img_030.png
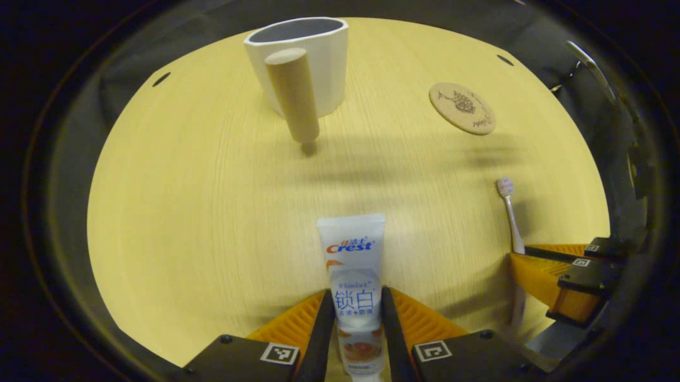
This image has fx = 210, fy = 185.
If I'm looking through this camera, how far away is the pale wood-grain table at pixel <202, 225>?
0.158 m
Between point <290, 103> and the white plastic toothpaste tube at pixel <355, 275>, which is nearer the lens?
point <290, 103>
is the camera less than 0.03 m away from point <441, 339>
no
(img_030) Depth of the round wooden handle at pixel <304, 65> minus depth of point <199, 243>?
-0.072 m
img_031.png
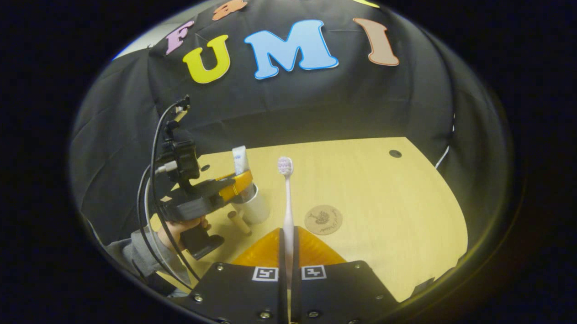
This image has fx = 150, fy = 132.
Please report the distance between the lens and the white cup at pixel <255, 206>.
0.281 m
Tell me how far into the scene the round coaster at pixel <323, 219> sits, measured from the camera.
0.292 m
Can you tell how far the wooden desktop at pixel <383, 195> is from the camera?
0.318 m
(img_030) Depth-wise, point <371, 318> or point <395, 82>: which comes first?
point <371, 318>
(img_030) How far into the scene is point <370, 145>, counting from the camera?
0.183 m
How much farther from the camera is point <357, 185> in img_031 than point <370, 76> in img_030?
0.152 m
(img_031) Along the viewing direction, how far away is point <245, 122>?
0.717 m
